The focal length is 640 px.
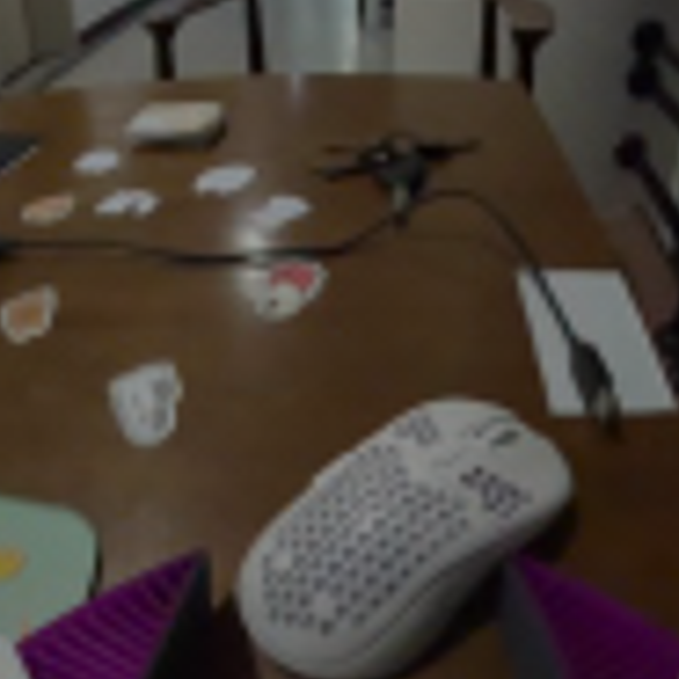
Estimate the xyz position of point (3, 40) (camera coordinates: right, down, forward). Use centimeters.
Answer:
(-189.7, -167.4, 293.9)

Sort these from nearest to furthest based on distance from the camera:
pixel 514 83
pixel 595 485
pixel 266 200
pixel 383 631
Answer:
pixel 383 631, pixel 595 485, pixel 266 200, pixel 514 83

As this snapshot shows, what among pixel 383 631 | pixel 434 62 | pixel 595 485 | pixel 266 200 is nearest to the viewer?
pixel 383 631

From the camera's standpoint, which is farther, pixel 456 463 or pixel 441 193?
pixel 441 193

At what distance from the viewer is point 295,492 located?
23.2cm

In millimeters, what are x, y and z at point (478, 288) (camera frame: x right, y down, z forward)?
(71, -26, 323)

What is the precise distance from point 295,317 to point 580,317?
0.465 feet

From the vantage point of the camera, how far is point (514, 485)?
185 mm

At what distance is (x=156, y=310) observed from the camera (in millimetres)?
314

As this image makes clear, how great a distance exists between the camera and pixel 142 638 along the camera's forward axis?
0.113 metres

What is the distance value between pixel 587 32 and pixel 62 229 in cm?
127.6

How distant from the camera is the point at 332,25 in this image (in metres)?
3.850

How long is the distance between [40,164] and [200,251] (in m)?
0.213

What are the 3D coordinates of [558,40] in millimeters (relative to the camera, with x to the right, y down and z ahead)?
(489, -672, 1265)

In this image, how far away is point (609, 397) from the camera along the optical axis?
0.823 ft

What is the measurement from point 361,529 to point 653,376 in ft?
0.574

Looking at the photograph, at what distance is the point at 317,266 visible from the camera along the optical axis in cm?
33.9

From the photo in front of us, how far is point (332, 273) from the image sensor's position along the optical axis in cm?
33.5

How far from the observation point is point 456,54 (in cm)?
154.5

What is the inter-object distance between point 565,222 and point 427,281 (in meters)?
0.112

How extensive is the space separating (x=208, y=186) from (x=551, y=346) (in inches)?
9.77

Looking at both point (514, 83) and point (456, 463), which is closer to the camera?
point (456, 463)

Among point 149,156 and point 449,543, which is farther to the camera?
point 149,156
